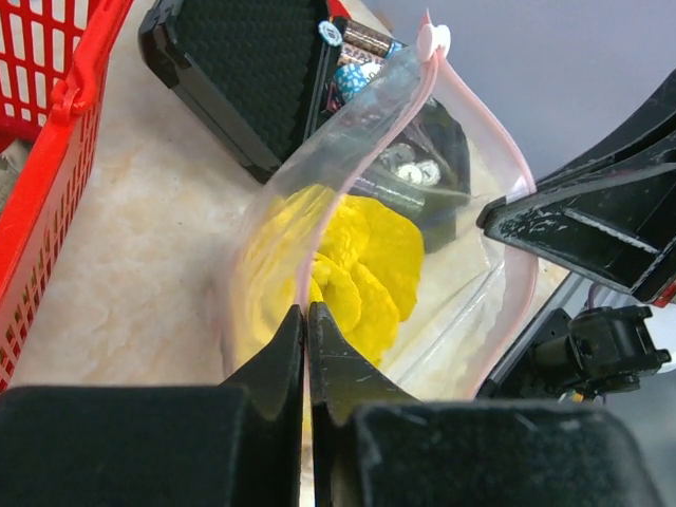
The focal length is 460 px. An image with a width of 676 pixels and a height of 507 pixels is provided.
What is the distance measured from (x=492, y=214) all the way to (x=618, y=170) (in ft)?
0.19

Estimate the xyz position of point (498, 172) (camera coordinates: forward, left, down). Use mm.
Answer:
(222, -76, -38)

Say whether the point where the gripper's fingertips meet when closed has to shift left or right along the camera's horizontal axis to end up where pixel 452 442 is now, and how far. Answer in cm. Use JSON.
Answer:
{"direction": "right", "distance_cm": 1.7}

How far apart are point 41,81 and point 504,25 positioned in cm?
66.4

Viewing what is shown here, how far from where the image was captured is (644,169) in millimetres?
203

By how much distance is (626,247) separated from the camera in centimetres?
22.8

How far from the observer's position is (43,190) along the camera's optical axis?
21.8cm

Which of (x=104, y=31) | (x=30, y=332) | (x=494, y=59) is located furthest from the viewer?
(x=494, y=59)

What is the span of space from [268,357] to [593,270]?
19.3 centimetres

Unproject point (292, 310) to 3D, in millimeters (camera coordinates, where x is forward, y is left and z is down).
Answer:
(133, 14, 16)

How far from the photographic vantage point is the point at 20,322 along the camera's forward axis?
0.33m

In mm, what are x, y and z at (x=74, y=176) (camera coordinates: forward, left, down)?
(375, 226, -66)

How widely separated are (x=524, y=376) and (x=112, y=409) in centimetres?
61.9

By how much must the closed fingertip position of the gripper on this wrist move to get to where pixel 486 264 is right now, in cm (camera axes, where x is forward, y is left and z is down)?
(9.0, -8.5, -1.4)

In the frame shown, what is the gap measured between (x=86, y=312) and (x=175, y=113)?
26.8cm

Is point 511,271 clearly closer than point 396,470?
No

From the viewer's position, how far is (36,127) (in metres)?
0.41

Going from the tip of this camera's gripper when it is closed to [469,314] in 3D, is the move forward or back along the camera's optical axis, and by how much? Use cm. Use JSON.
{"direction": "forward", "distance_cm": 8.9}

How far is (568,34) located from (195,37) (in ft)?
1.81

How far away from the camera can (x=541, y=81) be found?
0.74 m

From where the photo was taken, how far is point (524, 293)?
23.0cm

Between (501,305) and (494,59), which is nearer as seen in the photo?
(501,305)

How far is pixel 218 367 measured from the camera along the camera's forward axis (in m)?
0.45

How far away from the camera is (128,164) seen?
496 mm

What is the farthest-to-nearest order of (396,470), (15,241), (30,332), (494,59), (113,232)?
(494,59) → (113,232) → (30,332) → (15,241) → (396,470)

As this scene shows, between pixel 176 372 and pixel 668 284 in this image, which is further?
pixel 176 372

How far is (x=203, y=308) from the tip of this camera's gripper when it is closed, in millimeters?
343
